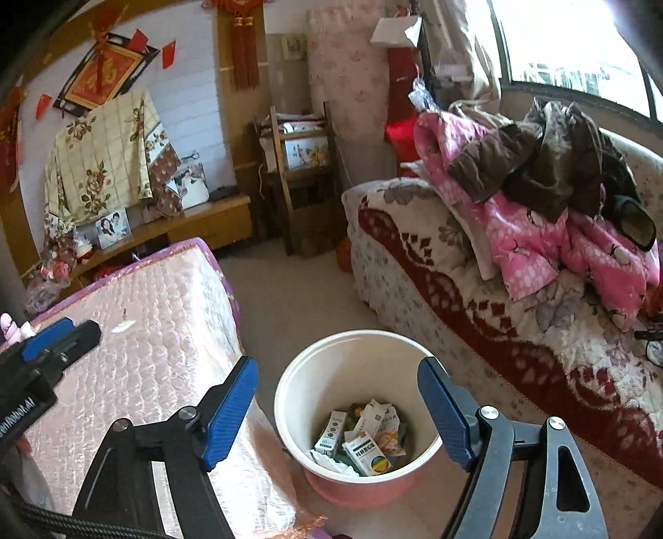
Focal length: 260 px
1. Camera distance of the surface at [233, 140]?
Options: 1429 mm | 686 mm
1429 mm
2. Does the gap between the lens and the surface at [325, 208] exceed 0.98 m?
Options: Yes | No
Yes
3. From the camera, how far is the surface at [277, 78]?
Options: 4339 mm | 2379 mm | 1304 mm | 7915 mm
1304 mm
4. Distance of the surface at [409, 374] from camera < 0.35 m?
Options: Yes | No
No
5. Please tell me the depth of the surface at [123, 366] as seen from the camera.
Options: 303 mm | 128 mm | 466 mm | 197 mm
303 mm
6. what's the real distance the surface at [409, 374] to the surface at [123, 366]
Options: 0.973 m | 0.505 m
0.505 m
